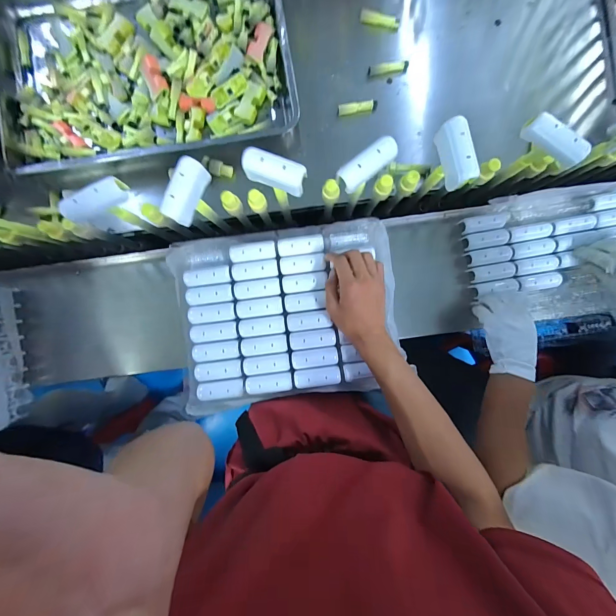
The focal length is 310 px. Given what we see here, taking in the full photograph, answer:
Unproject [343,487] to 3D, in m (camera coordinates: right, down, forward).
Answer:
(0.037, 0.186, 0.320)

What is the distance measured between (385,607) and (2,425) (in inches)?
26.23

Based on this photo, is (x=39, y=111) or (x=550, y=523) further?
(x=39, y=111)

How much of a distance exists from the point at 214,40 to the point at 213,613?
85.2 cm

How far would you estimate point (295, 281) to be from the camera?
1.679 ft

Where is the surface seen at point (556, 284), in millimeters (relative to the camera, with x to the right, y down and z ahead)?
(464, -44, 577)

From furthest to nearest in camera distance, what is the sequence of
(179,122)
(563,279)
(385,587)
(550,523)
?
(179,122) → (563,279) → (550,523) → (385,587)

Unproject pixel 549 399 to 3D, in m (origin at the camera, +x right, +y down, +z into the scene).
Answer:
(0.461, 0.174, 0.589)

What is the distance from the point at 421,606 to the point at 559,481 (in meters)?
0.33

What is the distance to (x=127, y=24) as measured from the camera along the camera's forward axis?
2.084ft

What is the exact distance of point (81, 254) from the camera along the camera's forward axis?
60.7 centimetres

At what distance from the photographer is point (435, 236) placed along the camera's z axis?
627 millimetres

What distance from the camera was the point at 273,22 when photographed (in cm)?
63.4

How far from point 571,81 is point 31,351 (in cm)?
128.1

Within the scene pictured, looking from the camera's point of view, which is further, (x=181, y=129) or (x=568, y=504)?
(x=181, y=129)

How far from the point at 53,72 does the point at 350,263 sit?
0.73 m

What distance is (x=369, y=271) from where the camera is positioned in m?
0.47

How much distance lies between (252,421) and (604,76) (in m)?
0.99

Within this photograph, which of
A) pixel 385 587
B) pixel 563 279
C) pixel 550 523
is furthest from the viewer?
pixel 563 279

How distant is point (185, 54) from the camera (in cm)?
60.9

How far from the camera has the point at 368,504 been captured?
0.966 feet

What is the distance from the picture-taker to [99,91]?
618 millimetres
